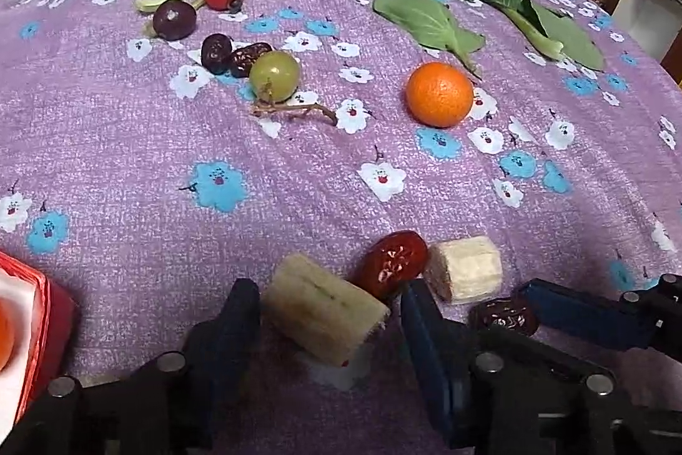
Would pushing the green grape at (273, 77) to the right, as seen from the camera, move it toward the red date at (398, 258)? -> yes
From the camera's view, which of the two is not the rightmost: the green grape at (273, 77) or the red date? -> the green grape
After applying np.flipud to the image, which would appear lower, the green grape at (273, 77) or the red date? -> the green grape
